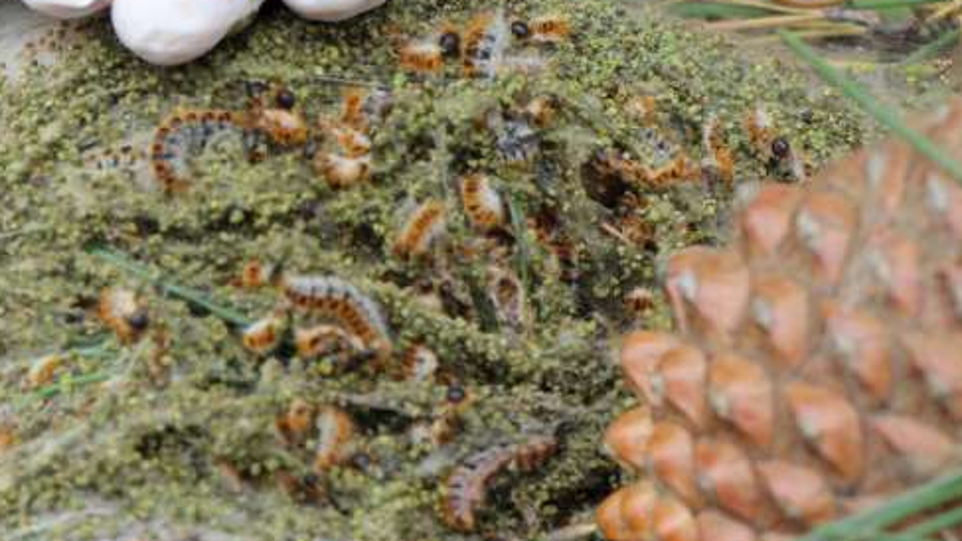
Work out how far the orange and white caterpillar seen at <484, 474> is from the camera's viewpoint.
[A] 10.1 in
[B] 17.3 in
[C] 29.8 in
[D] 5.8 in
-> B
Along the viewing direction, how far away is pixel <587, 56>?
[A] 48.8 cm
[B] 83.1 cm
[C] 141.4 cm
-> A
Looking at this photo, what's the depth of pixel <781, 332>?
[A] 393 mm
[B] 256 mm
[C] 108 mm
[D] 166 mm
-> A
